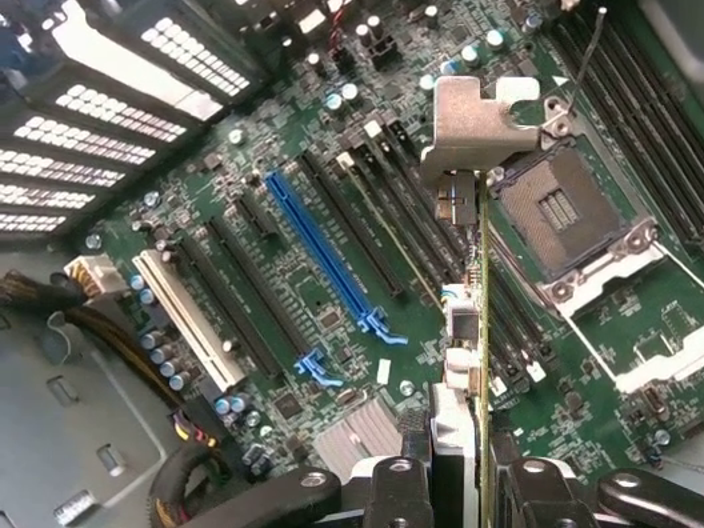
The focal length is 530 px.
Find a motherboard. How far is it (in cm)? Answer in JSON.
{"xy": [288, 260], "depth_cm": 28.6}
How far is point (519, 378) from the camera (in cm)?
26.6
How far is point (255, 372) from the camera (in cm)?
29.1
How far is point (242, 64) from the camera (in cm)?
24.9
